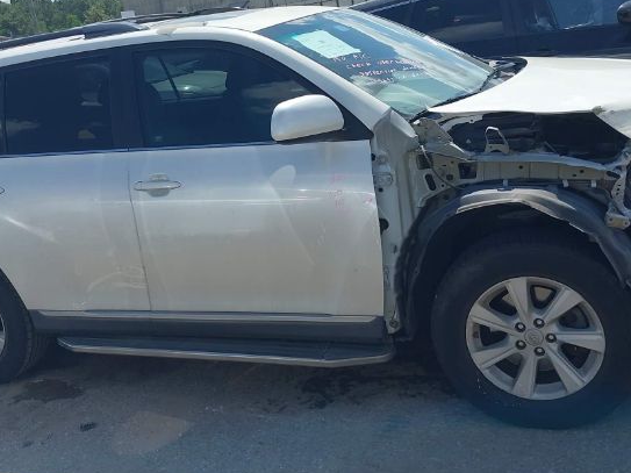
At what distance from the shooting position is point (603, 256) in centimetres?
369

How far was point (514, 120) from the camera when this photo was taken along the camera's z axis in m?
4.20

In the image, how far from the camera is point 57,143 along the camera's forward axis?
15.0 feet

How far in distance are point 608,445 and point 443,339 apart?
2.53ft

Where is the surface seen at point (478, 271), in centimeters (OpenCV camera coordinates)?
(69, 15, 375)

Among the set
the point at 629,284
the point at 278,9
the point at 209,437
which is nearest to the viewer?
the point at 629,284

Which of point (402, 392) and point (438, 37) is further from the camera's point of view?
point (438, 37)

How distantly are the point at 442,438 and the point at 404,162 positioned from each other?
3.98 ft

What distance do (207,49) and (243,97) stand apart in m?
0.33

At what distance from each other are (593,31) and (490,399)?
4.58 meters

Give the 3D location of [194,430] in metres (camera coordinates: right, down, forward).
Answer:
(-0.59, 0.95, 4.25)

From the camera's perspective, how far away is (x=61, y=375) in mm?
5140

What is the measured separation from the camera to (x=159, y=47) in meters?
4.36

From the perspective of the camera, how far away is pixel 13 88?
478cm

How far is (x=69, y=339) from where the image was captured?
4.74 metres

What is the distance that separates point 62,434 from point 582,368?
2.55m

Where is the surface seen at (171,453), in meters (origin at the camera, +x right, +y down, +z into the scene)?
(-0.68, 1.02, 4.07)

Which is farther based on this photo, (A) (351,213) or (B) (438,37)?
(B) (438,37)

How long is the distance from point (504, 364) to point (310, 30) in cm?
195

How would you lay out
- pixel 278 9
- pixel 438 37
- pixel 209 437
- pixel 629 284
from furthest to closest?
pixel 438 37 → pixel 278 9 → pixel 209 437 → pixel 629 284

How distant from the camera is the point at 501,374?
388 centimetres

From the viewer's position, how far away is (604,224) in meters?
3.57

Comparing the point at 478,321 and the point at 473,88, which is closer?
the point at 478,321
